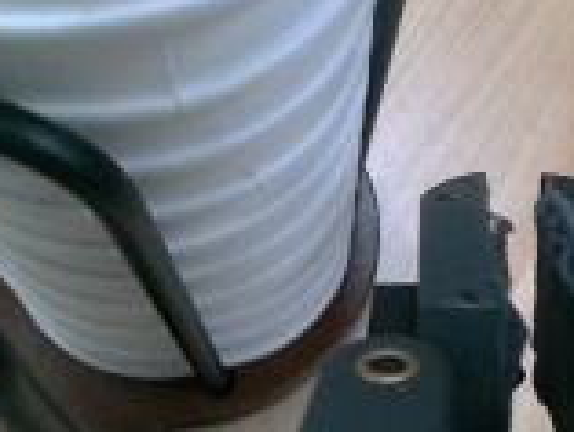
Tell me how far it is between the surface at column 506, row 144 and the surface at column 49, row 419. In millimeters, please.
Best guess: 179 mm.
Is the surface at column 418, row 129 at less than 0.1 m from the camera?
nope
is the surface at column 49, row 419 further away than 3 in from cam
yep
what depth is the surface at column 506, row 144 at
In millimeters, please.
254 mm from the camera.
